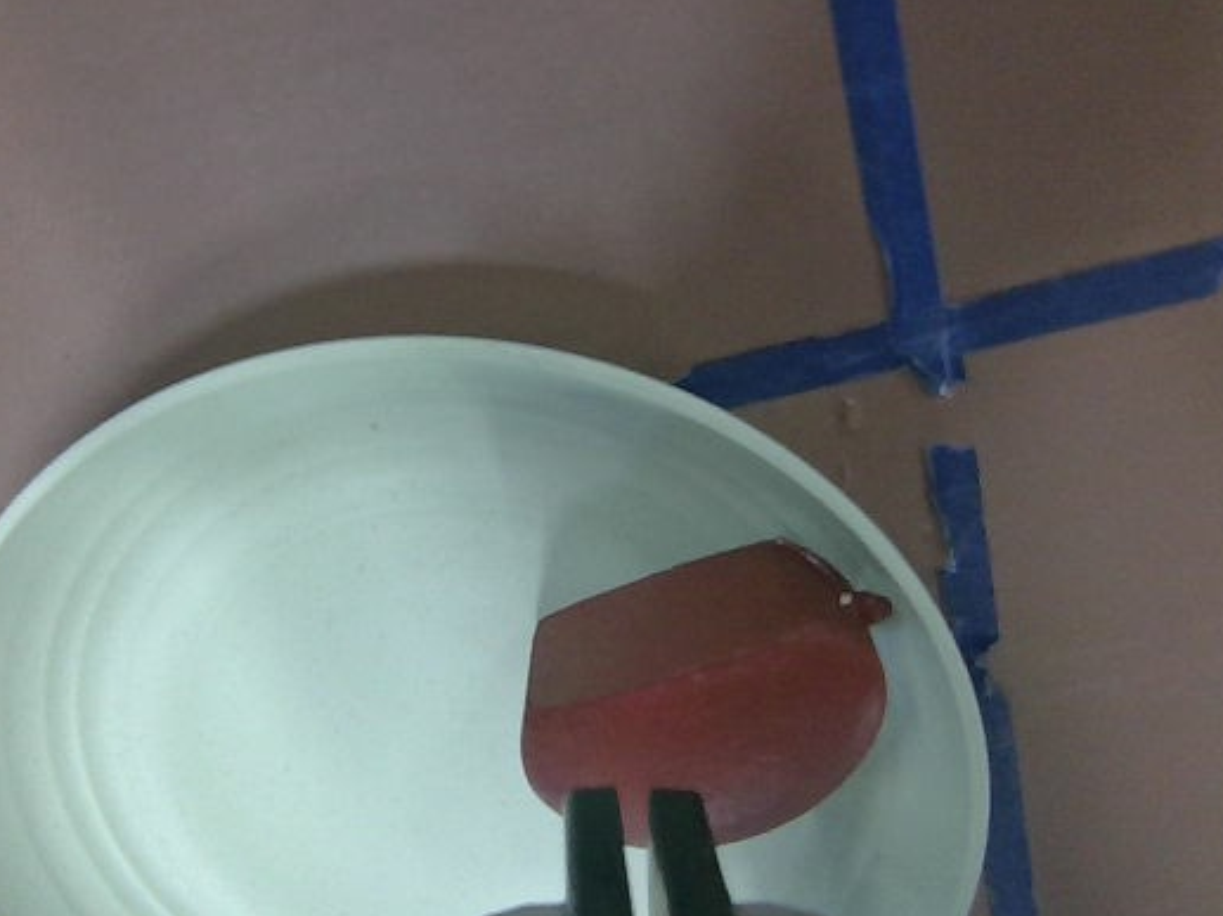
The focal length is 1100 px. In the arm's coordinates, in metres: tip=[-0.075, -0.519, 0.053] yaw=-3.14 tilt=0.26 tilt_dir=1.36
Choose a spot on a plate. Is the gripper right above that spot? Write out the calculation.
Plate: at (225, 706)
Spot straight below the gripper: (629, 788)
Error right in the image ≈ -0.081 m
Error up in the image ≈ -0.012 m, after correcting for the viewing angle (in raw pixels, the point is above the landing spot)
Image right, in the arm's axes = (cos(yaw), sin(yaw)) = (cos(-3.14), sin(-3.14)) = (-1.000, -0.002)
Image up, in the arm's axes = (-sin(yaw), cos(yaw)) = (0.002, -1.000)
Move = error right * image right + error up * image up = -0.081 * (-1.000, -0.002) + (-0.012) * (0.002, -1.000) = (0.081, 0.012) m
Goal = tip + move = (-0.075, -0.519) + (0.081, 0.012) = (0.006, -0.507) m
Distance to move = sqrt(0.081^2 + 0.012^2) = 0.082 m
Lined up (within 0.02 m)? 0.082 >= 0.02, so no
